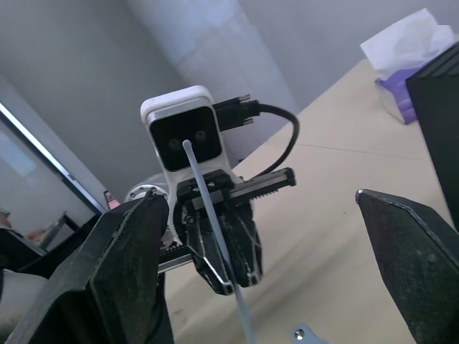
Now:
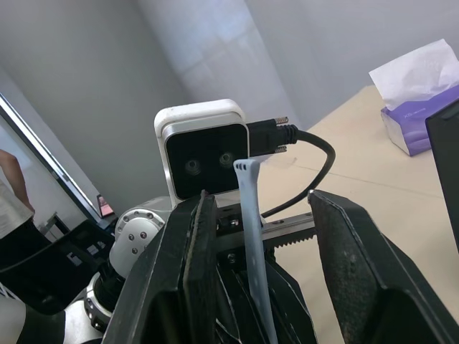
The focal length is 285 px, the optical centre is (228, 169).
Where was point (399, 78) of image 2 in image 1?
[389, 48]
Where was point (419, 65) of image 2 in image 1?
[409, 33]
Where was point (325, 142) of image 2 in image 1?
moved
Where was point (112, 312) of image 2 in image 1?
hidden
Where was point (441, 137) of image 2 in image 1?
[420, 96]
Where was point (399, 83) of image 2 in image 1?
[390, 53]
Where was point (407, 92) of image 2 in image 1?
[399, 60]
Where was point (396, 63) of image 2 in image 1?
[386, 33]
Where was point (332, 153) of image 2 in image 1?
moved
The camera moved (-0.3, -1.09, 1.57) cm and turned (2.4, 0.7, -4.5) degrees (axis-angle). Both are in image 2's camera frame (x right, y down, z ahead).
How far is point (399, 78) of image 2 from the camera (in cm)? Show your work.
Same point in image 1: (389, 48)
Lens distortion: small
Corrected for the turn = (389, 48) rotated by (-2.4, -0.7, 4.5) degrees = (390, 75)
Parallax in x = 390 − 399 = -9 px, too small to triangulate
Estimated depth ≈ 44.0 cm
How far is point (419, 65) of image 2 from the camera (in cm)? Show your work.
Same point in image 1: (409, 33)
Lens distortion: small
Corrected for the turn = (409, 33) rotated by (-2.4, -0.7, 4.5) degrees = (410, 62)
Parallax in x = 410 − 419 = -9 px, too small to triangulate
Estimated depth ≈ 43.6 cm
